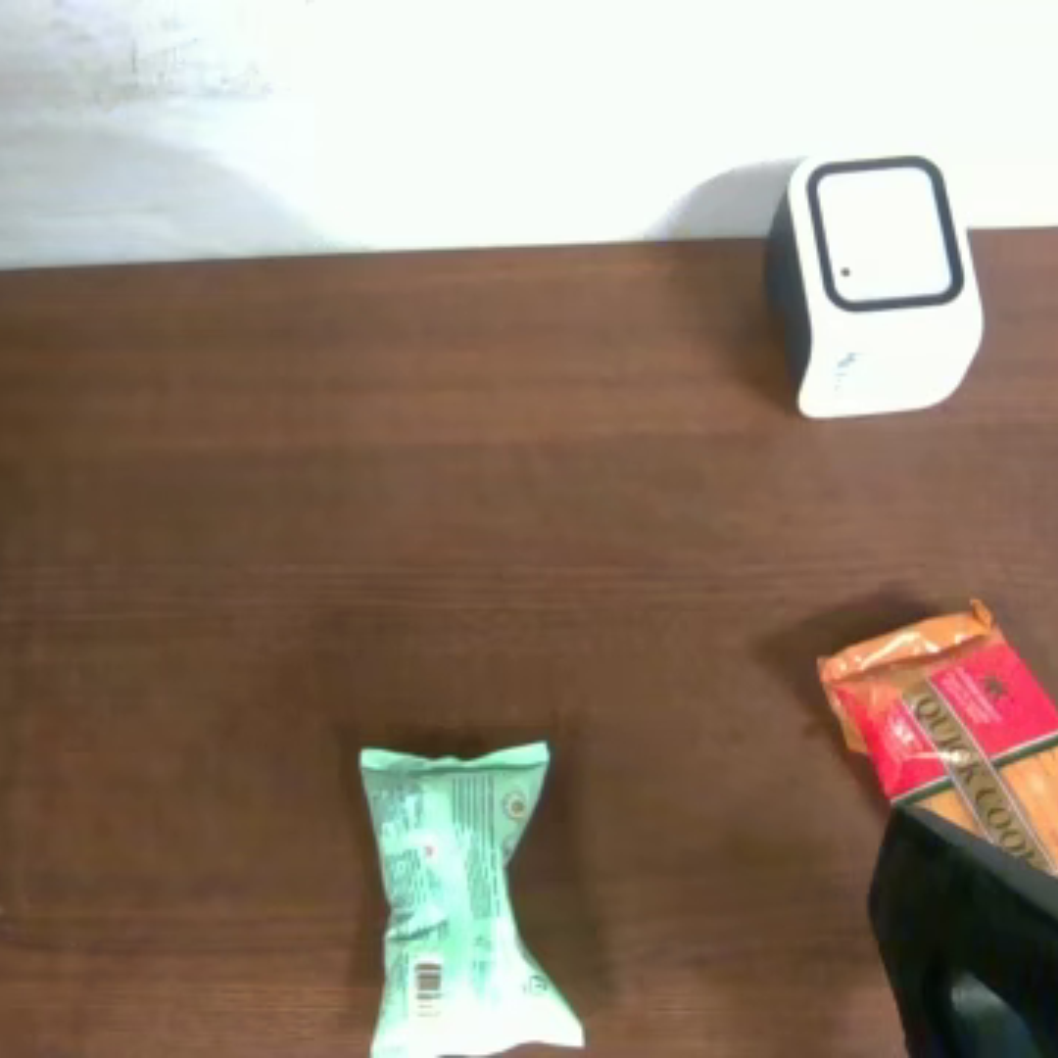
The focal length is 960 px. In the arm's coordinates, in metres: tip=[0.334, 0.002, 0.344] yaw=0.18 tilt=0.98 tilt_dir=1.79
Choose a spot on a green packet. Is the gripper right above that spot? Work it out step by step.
Green packet: pixel (471, 997)
Going straight down, the gripper lands at: (455, 1033)
Offset right in the picture: about 0.007 m
Offset up in the picture: about 0.012 m
Picture right, in the arm's axes = (cos(yaw), sin(yaw)) = (cos(0.18), sin(0.18)) = (0.984, 0.179)
Picture up, in the arm's axes = (-sin(yaw), cos(yaw)) = (-0.179, 0.984)
Move = offset right * picture right + offset up * picture up = 0.007 * (0.984, 0.179) + 0.012 * (-0.179, 0.984) = (0.005, 0.013) m
Target = tip + move = (0.334, 0.002) + (0.005, 0.013) = (0.339, 0.015) m
Distance to move = sqrt(0.005^2 + 0.013^2) = 0.014 m
Lined up (within 0.02 m)? 0.014 < 0.02, so yes
